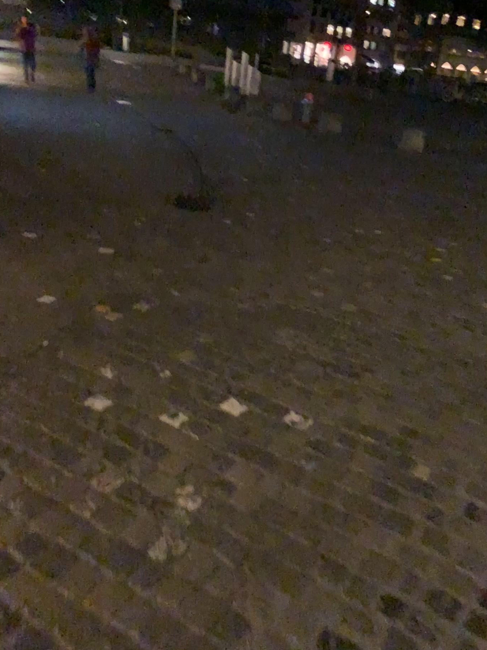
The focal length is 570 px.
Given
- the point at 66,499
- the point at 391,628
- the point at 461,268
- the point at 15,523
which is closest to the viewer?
the point at 391,628

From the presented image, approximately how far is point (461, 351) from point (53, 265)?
257 centimetres

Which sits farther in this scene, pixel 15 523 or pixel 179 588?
pixel 15 523

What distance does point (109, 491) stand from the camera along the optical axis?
1.79m

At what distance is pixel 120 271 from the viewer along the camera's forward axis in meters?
3.75

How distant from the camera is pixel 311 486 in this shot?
193 cm

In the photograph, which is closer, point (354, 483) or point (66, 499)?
point (66, 499)

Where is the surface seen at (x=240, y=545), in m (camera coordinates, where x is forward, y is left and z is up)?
(1.65, 0.01, -0.64)

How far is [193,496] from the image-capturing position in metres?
1.82

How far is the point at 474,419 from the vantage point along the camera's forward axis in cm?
248

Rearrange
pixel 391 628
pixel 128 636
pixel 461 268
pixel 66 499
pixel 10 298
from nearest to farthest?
pixel 128 636
pixel 391 628
pixel 66 499
pixel 10 298
pixel 461 268

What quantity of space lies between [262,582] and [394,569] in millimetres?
394

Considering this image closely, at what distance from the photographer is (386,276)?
423 cm

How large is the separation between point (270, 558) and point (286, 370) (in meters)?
1.17

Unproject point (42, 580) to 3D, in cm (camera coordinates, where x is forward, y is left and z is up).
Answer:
(145, 51, -65)

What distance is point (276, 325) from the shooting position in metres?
3.18

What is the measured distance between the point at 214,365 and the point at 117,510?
1027 millimetres

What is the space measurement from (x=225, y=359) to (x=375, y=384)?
0.72 meters

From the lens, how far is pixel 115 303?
3228mm

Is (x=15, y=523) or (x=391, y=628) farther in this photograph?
(x=15, y=523)

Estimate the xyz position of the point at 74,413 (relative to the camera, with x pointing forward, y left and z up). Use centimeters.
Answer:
(215, 64, -33)

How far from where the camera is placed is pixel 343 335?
124 inches

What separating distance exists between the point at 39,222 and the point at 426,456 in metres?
3.62
